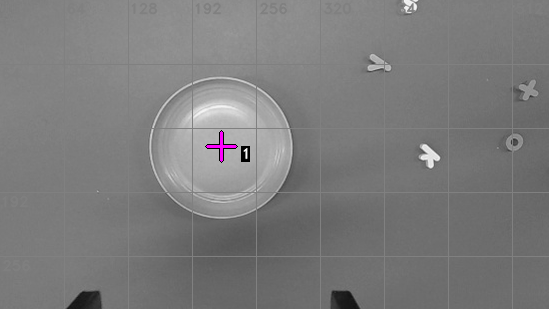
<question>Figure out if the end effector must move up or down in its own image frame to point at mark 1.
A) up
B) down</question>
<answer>A)</answer>
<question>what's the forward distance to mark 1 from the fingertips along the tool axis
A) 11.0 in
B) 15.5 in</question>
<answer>B)</answer>
